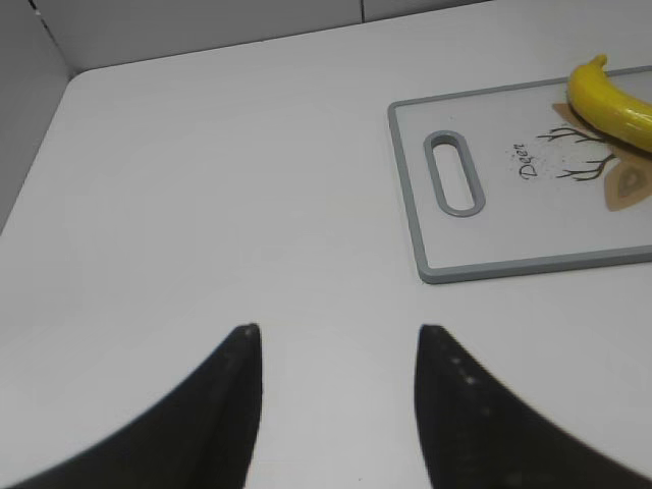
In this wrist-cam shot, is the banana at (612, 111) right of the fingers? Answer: yes
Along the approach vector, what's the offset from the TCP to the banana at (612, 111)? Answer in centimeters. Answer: 33.8
